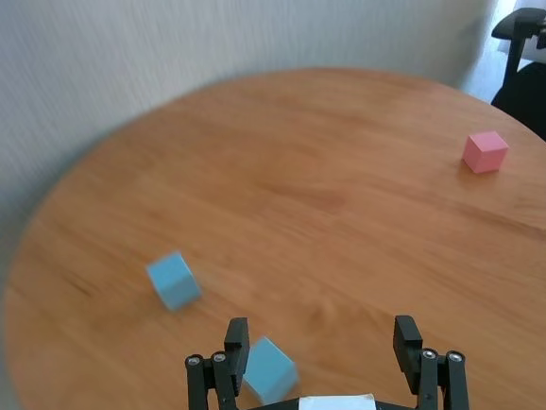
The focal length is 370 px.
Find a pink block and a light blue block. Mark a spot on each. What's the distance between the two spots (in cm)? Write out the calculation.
Pink block: at (486, 149), depth ≈ 38.0 cm
Light blue block: at (271, 376), depth ≈ 24.3 cm
Offset in the image plane ≈ 27.7 cm
Depth offset = 38.0 - 24.3 = 13.7 cm
Total distance = √(offset in the image plane² + depth offset²) = √(27.7² + 13.7²) = 30.9 cm
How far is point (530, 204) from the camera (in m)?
0.364
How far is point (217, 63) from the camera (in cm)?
59.2
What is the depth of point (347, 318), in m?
0.300
